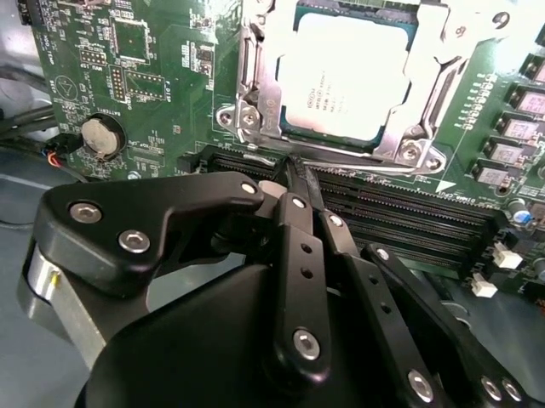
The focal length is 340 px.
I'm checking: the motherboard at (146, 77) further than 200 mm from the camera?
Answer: no
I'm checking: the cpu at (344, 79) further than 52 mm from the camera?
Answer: yes
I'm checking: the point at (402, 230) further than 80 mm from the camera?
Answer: yes
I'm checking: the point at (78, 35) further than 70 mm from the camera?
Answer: yes
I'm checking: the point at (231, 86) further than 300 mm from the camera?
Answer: no
